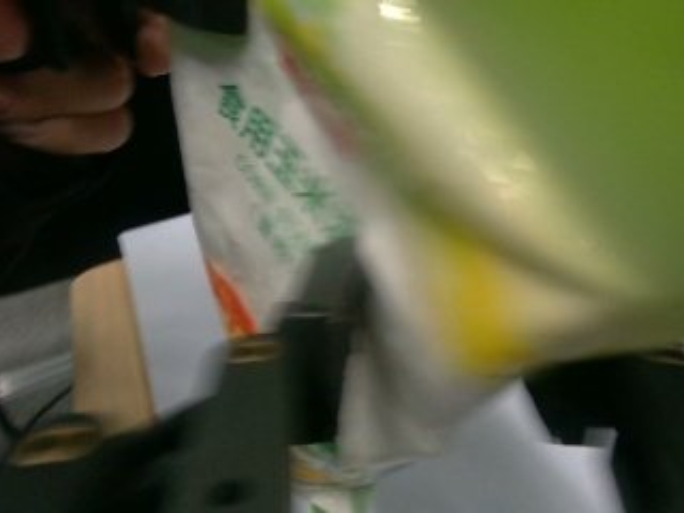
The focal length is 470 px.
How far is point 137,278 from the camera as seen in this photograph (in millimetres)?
473

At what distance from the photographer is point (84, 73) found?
0.550ft

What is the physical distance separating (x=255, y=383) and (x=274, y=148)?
77 mm

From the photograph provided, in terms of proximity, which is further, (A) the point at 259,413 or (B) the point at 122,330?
(B) the point at 122,330

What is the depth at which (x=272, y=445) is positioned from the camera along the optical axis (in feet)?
0.189

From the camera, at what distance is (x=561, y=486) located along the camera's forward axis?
0.835 feet

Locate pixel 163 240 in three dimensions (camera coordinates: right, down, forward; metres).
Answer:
(-0.194, -0.018, 0.528)

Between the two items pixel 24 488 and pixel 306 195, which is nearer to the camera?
pixel 24 488

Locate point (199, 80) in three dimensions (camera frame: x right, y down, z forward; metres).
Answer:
(-0.039, -0.049, 0.133)

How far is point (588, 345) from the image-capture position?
0.242 feet

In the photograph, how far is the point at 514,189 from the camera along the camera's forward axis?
0.240ft

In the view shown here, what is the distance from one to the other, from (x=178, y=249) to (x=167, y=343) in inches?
5.70

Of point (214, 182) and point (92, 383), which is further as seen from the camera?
point (92, 383)

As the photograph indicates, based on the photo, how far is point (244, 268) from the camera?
155mm

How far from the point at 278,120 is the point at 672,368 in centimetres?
10.2

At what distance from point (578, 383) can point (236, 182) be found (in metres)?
0.107

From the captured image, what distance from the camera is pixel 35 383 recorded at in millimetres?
1040
